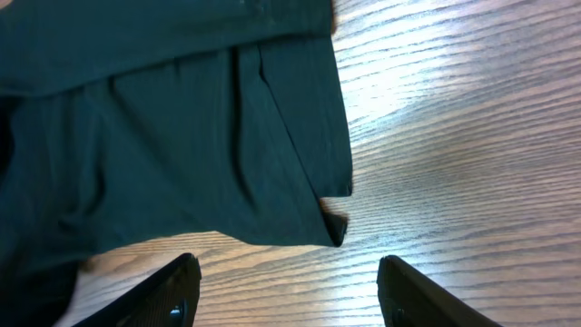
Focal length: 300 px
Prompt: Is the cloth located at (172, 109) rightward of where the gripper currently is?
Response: No

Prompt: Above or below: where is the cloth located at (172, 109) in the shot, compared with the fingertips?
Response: Above

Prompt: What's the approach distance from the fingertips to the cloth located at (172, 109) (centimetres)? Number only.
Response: 19.0

